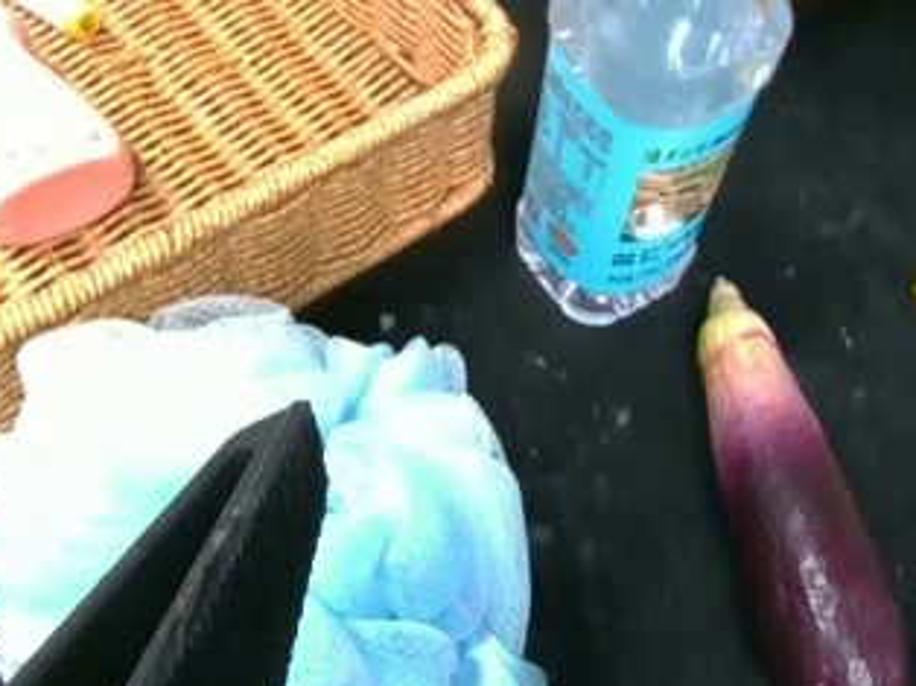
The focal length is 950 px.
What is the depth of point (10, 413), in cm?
26.9
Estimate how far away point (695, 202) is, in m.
0.310
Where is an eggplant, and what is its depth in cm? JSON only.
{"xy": [829, 620], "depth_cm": 28.2}
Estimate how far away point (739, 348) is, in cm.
33.0
